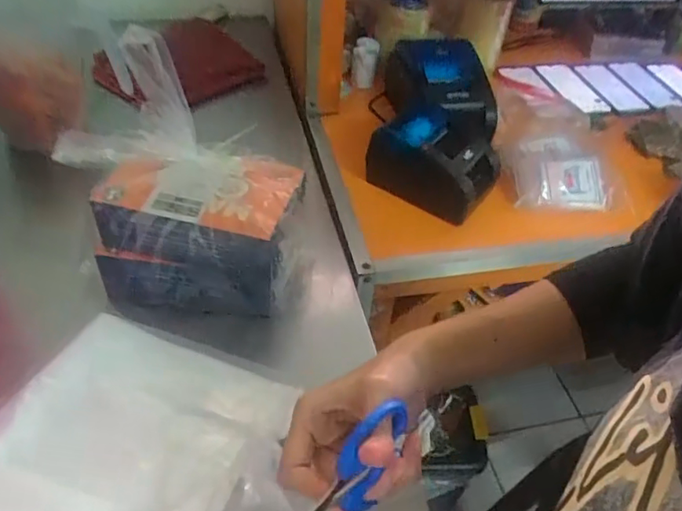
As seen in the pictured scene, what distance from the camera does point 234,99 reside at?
0.940 meters

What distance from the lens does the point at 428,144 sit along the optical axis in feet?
2.396

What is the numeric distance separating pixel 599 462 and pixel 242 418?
0.318m

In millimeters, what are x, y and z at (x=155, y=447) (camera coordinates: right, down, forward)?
(-153, 159, 478)

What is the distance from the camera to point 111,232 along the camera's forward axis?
21.91 inches

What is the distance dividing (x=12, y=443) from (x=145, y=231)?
204mm

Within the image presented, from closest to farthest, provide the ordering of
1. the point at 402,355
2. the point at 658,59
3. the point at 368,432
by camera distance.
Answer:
the point at 368,432, the point at 402,355, the point at 658,59

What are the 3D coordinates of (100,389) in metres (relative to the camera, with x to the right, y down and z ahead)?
(-0.208, 0.117, 0.505)

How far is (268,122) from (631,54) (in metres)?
0.758

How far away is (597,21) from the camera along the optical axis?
1118 mm

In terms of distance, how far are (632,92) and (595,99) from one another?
0.333 feet

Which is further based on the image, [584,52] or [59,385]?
[584,52]

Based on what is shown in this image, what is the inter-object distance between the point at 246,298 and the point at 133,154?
0.173m

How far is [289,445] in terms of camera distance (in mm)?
336

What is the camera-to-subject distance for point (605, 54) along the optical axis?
1136mm

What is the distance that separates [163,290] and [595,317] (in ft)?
1.344

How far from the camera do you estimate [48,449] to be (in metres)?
0.468

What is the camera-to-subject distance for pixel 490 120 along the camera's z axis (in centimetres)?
85.6

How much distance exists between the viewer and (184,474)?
0.462m

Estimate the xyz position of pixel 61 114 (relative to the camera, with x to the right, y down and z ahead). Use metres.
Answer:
(-0.376, -0.191, 0.785)

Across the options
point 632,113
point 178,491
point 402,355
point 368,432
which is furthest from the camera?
point 632,113

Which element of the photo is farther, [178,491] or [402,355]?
[178,491]

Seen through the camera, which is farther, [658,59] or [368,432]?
[658,59]
